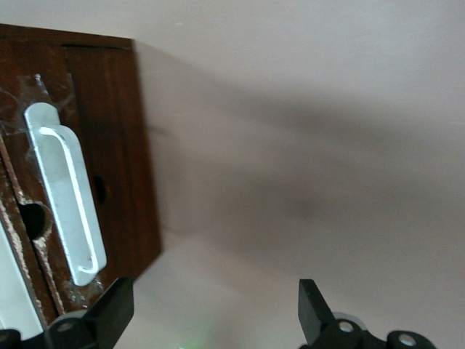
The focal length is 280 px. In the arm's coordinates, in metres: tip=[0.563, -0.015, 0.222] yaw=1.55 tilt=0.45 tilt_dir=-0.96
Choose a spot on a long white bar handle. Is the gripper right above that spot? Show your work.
Long white bar handle: pixel (65, 193)
Spot straight below the gripper: (290, 148)
Offset right in the picture ≈ -0.212 m
Offset up in the picture ≈ -0.024 m
Picture right, in the arm's axes = (cos(yaw), sin(yaw)) = (cos(1.55), sin(1.55)) = (0.021, 1.000)
Picture up, in the arm's axes = (-sin(yaw), cos(yaw)) = (-1.000, 0.021)
Move = offset right × picture right + offset up × picture up = -0.212 × (0.021, 1.000) + (-0.024) × (-1.000, 0.021) = (0.020, -0.213) m
Target = tip + move = (0.563, -0.015) + (0.020, -0.213) = (0.583, -0.228) m
Length of the move = √(0.020² + (-0.213)²) = 0.214 m
Lined up (within 0.02 m)? 0.214 ≥ 0.02, so no
